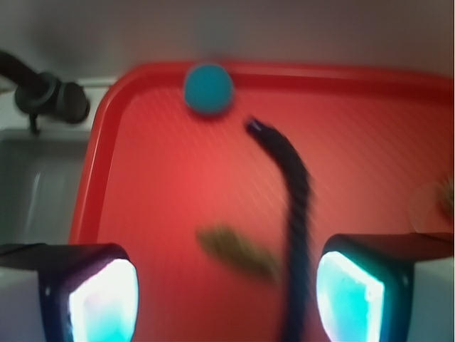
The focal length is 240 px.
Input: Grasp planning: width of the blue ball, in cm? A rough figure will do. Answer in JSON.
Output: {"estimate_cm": 5}
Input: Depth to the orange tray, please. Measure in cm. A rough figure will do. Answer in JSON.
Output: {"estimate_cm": 22}
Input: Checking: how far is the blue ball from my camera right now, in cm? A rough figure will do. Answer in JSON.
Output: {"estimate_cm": 22}
